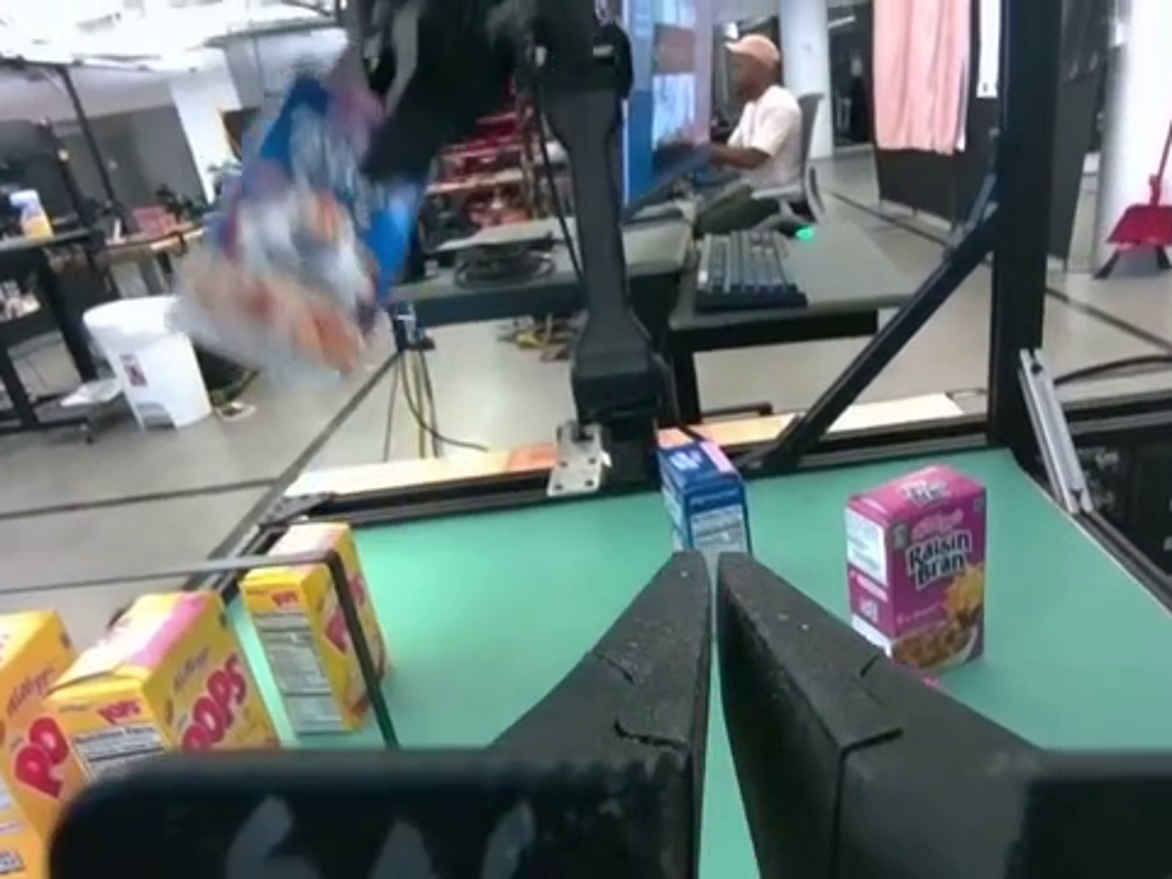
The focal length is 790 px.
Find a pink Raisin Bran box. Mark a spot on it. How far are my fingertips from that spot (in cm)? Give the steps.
Where the fingertips would meet: at (712, 585), depth ≈ 11.0 cm
Pink Raisin Bran box: at (916, 521), depth ≈ 45.3 cm
Ahead = object depth − fingertip depth = 45.3 − 11.0 = 34.3 cm
Right of the fingertips ≈ 14.9 cm
Down from the fingertips ≈ 2.4 cm
Distance = √(ahead² + right² + down²) = √(34.3² + 14.9² + 2.4²) = 37.5 cm
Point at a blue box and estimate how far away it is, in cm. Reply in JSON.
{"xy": [706, 489], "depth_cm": 51.9}
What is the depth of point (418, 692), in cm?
54.9
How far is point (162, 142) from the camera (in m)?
4.75
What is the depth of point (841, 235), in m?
1.52
